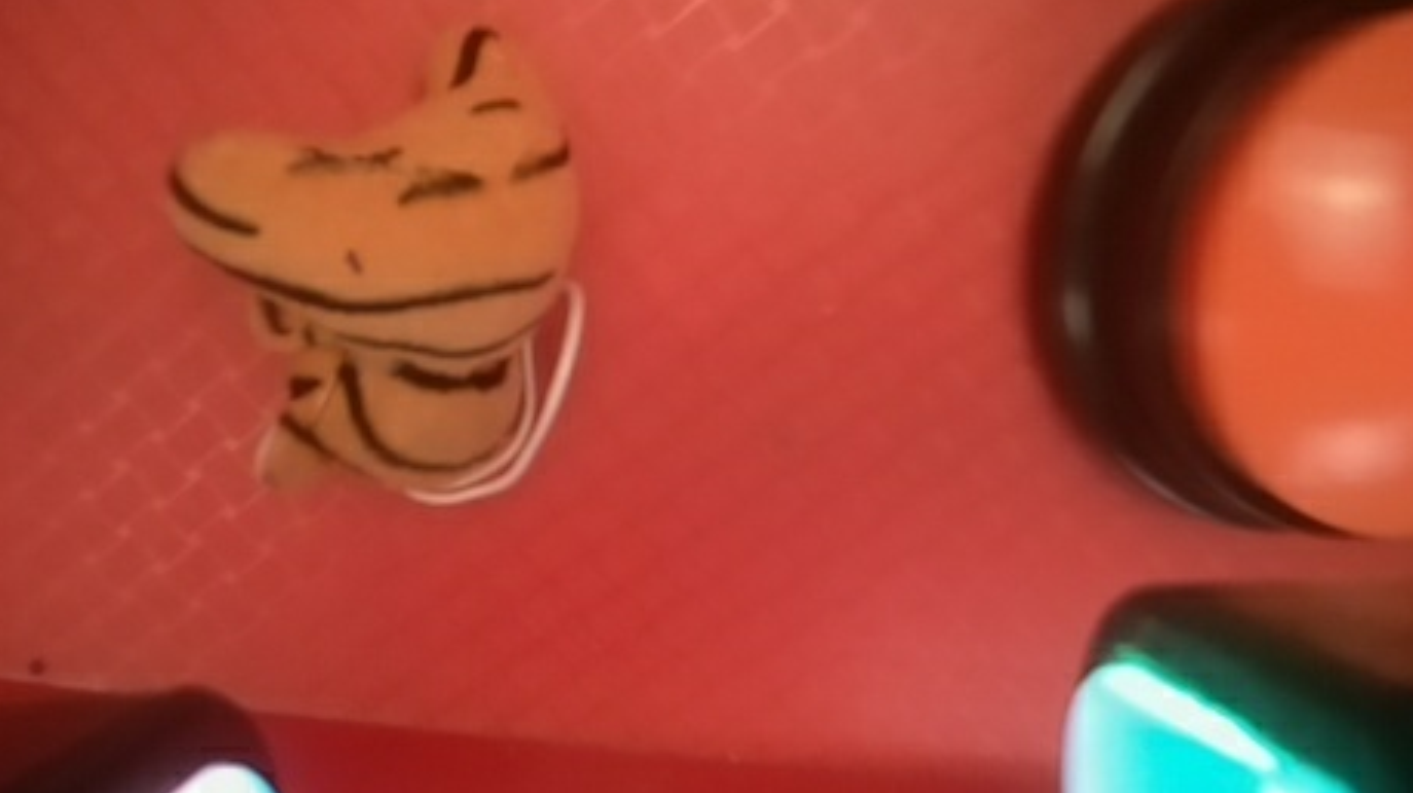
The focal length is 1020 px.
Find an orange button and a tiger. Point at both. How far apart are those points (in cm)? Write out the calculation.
Orange button: at (1399, 269), depth ≈ 12.0 cm
Tiger: at (387, 297), depth ≈ 10.8 cm
Difference in the image plane ≈ 11.9 cm
Depth difference = 12.0 - 10.8 = 1.2 cm
Total distance = √(difference in the image plane² + depth difference²) = √(11.9² + 1.2²) = 12.0 cm
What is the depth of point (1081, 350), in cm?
14.5
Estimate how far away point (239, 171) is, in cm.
10.3
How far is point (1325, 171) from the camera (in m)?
0.117
